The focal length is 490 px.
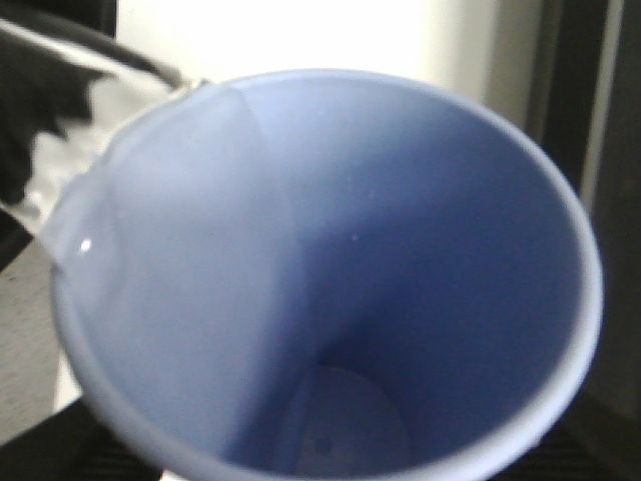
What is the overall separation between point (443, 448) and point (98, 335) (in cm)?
6.5

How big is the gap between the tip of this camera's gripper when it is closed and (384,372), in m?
0.02

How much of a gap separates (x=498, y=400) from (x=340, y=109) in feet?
0.20

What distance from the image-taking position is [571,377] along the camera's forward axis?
60mm

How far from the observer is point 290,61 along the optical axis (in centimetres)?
37.8

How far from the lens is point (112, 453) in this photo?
0.224ft

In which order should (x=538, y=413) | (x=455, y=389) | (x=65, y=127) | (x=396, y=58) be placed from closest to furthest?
(x=538, y=413), (x=455, y=389), (x=65, y=127), (x=396, y=58)

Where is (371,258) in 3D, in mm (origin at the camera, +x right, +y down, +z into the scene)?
(11, 7, 119)

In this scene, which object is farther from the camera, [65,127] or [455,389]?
[65,127]

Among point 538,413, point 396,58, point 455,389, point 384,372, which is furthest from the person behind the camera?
point 396,58

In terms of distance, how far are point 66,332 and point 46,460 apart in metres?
0.02

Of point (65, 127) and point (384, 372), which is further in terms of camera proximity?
point (384, 372)

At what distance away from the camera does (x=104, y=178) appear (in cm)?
8.5

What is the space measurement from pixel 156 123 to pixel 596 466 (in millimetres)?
86

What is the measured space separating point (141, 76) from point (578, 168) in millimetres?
262

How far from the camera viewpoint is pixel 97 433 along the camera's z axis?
70 mm

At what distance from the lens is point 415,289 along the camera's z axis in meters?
0.11

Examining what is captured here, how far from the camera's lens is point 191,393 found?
0.09 m

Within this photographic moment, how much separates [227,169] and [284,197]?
0.054 feet

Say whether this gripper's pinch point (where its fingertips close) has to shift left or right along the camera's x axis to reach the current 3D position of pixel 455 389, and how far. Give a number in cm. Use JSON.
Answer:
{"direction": "right", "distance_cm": 2.2}

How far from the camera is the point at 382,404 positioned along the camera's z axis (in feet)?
0.45

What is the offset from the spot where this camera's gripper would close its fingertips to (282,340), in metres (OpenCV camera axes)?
(-0.011, -0.003, 0.010)

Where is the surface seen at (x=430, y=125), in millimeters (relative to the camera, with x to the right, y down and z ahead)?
(20, -20, 93)

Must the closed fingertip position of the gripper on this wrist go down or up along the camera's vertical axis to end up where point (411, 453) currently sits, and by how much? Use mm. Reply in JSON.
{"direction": "down", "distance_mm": 24}

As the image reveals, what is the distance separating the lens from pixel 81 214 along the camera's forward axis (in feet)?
0.26

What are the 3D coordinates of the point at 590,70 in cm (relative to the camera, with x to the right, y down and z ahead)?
(15.4, -9.2, 28.6)

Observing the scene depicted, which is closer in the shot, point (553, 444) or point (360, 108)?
point (553, 444)
